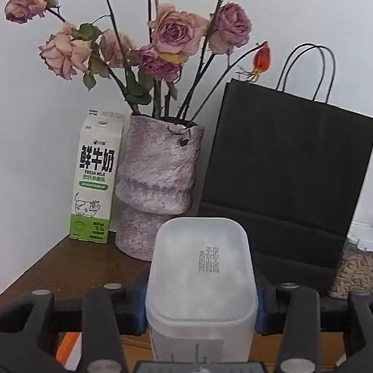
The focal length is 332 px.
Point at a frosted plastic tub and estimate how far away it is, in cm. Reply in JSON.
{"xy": [200, 284], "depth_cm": 11.8}
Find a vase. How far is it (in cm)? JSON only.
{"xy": [158, 169], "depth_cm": 51.2}
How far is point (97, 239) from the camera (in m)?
0.58
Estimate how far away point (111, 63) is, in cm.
49.5
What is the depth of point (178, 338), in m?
0.10
